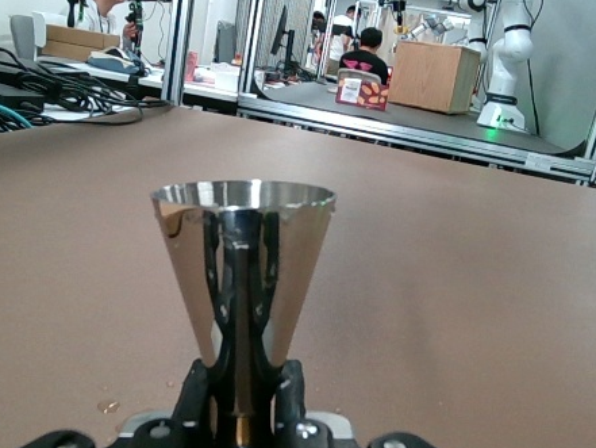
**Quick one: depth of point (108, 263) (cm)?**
37.9cm

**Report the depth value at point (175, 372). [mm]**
274mm

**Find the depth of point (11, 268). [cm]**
34.6cm

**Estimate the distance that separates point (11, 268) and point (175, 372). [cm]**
15.5cm

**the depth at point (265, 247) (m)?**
0.113m

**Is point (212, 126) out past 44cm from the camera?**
yes

